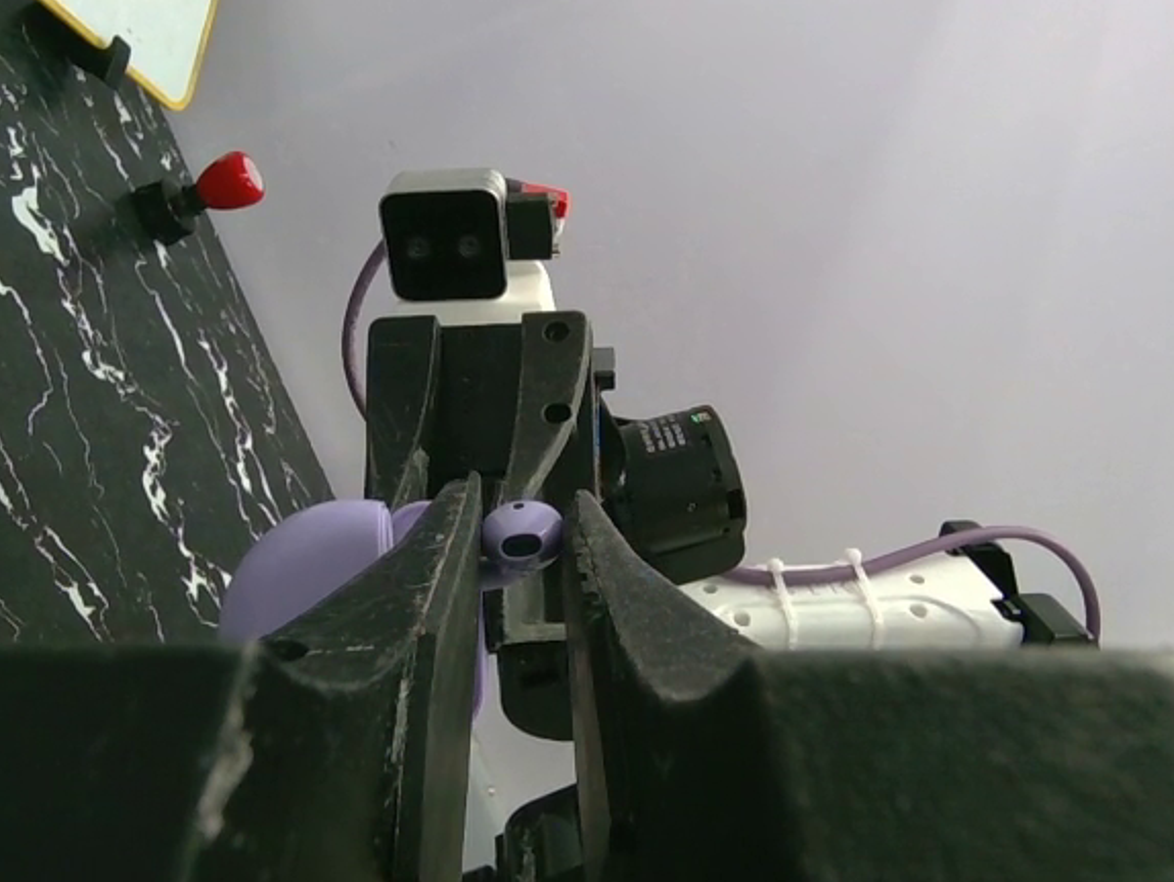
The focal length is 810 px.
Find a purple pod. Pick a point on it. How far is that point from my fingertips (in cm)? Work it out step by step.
Where the fingertips would meet: at (519, 504), depth ≈ 14.9 cm
Purple pod: at (524, 531), depth ≈ 13.8 cm
Ahead = object depth − fingertip depth = 13.8 − 14.9 = -1.1 cm
Right of the fingertips ≈ 0.1 cm
Down from the fingertips ≈ 0.3 cm
Straight-line distance = √(ahead² + right² + down²) = √((-1.1)² + 0.1² + 0.3²) = 1.1 cm
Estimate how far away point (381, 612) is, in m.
0.087
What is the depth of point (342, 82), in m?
0.660
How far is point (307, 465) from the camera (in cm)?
63.6
